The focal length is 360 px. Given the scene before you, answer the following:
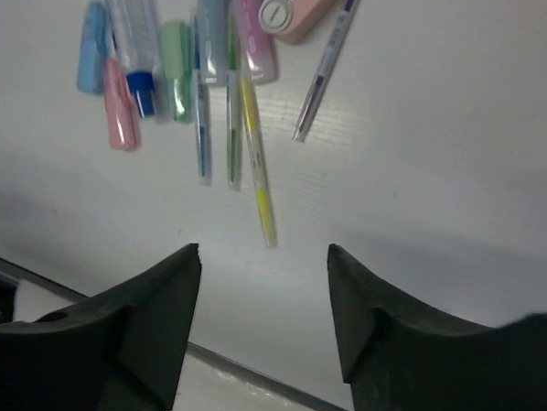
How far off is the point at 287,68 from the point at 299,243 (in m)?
0.146

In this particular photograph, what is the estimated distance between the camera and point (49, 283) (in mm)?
419

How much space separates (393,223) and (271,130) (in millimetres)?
126

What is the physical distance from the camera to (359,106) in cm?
27.8

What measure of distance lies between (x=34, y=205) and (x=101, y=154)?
0.390ft

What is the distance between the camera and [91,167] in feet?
1.226

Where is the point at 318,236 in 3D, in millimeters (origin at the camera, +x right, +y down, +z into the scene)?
(38, 26, 302)

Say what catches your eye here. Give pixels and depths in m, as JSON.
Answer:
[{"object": "yellow pen", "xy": [259, 164], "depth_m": 0.307}]

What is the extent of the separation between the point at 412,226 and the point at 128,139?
0.266m

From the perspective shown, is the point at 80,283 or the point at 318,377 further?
the point at 80,283

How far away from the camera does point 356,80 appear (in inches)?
10.85

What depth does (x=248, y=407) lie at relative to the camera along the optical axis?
34.3 centimetres

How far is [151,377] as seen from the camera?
0.091m

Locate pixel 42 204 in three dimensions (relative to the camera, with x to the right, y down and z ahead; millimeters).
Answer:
(-261, -1, 405)

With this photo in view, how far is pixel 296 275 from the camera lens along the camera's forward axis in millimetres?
313

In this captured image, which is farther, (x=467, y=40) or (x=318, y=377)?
(x=318, y=377)

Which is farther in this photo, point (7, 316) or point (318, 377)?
point (7, 316)

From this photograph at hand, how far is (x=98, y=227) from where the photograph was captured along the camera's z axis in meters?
0.381
